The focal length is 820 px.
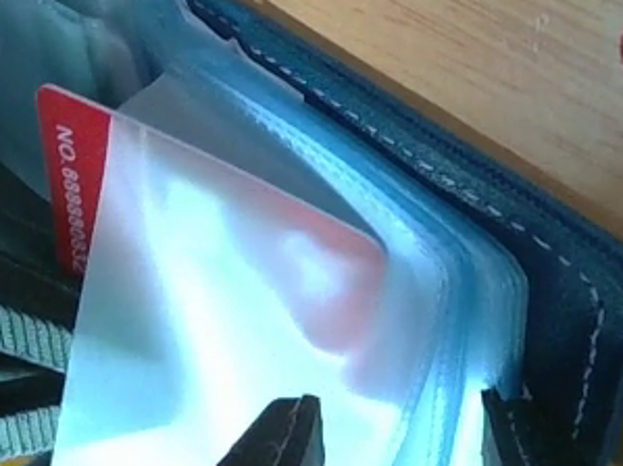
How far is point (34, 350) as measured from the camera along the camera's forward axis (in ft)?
0.419

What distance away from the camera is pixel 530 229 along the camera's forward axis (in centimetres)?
7.6

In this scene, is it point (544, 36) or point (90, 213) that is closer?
point (544, 36)

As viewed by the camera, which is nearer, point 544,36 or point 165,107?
point 544,36

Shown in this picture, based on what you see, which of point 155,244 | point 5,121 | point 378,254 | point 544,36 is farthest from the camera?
point 5,121

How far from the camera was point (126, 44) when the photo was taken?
0.118 metres

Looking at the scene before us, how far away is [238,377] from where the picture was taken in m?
0.117

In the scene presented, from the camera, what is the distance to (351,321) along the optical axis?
9.9cm

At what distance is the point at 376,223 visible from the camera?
0.091 meters

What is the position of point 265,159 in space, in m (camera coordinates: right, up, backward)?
(-0.005, 0.009, -0.099)

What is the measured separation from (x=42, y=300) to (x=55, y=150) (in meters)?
0.024

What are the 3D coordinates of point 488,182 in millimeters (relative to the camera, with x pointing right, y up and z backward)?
(17, 5, -78)

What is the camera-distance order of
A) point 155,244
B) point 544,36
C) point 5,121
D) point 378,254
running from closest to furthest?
point 544,36
point 378,254
point 155,244
point 5,121

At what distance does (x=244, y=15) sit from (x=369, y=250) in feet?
0.111

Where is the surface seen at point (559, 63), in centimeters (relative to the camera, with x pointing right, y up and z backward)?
(2.0, 1.4, -6.4)

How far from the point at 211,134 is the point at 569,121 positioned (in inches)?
1.98

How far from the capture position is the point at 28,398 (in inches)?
5.47

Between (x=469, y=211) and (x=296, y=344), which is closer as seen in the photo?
(x=469, y=211)

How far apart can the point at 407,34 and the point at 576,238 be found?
0.083 feet

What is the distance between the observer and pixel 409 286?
89 mm

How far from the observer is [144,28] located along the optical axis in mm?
115

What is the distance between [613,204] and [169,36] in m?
0.067
